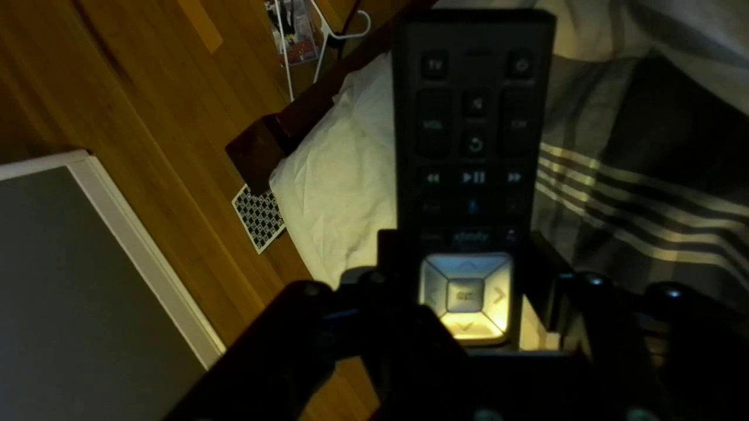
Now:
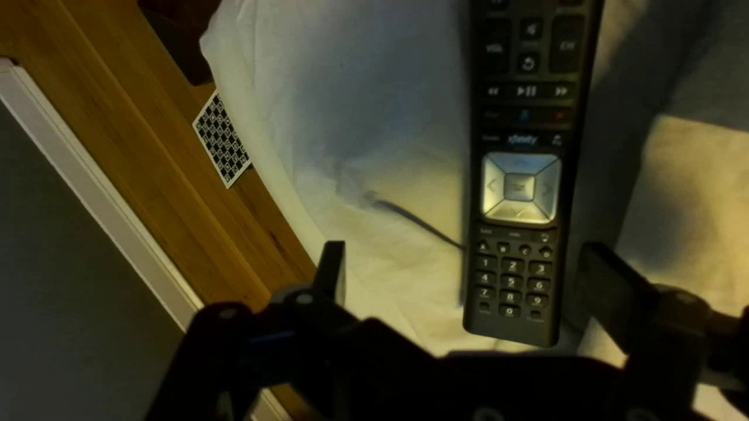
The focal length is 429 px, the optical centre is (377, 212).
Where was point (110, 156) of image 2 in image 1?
[161, 227]
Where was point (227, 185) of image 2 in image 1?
[258, 251]
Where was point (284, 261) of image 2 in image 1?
hidden
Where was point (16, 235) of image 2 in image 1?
[84, 294]
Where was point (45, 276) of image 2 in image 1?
[105, 330]
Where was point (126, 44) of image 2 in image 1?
[182, 140]
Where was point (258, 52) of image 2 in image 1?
[306, 197]
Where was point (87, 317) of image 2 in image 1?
[136, 366]
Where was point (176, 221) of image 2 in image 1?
[212, 282]
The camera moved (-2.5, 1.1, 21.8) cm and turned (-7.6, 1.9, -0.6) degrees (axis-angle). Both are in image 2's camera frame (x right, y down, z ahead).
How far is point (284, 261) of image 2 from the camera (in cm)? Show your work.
Same point in image 1: hidden, so can't triangulate
Depth by eye ≈ 121.8 cm
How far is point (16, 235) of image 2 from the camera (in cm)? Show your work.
Same point in image 1: (84, 294)
Lens distortion: small
Without the rotation = (84, 294) rotated by (7.6, -1.9, 0.6) degrees = (67, 234)
Parallax in x = 67 - 16 = 51 px
Pixels from centre = 67 - 377 = -310 px
Depth = (focal length · move right - pixels from centre · move ahead) / parallax = (429 · (-2.5) - (-310) · 21.8) / 51 = (-1072.5 - (-6758)) / 51 = 5685.5 / 51 = 111.5 cm
